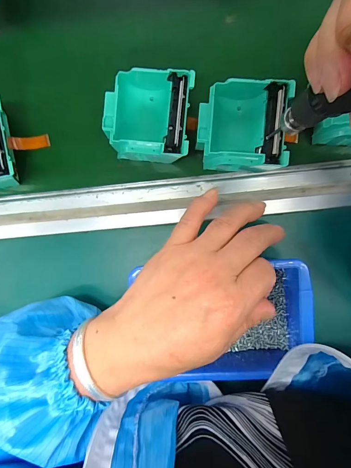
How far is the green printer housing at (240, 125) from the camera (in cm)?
27.2
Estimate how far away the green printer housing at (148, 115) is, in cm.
27.7
